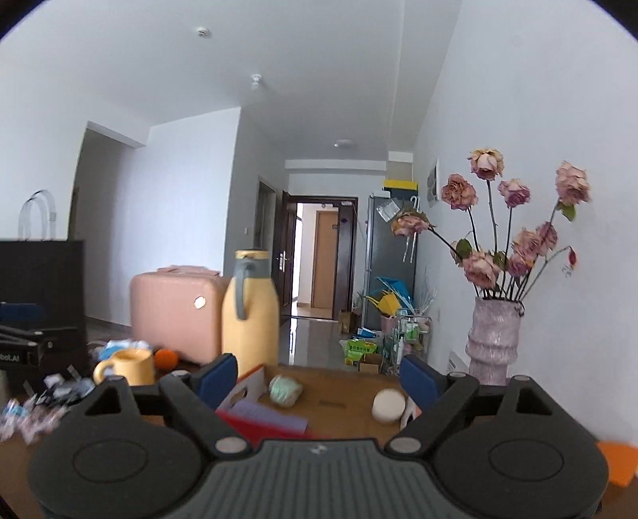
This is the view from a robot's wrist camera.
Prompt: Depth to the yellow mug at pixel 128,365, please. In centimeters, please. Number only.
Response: 50.3

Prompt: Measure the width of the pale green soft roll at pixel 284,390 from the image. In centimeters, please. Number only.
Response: 6.4

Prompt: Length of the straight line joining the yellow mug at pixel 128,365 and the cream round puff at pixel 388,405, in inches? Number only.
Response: 20.6

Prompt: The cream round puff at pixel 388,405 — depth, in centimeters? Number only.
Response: 50.4

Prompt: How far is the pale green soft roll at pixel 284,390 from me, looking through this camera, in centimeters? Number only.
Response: 54.4

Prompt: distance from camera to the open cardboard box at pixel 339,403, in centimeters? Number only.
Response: 56.9

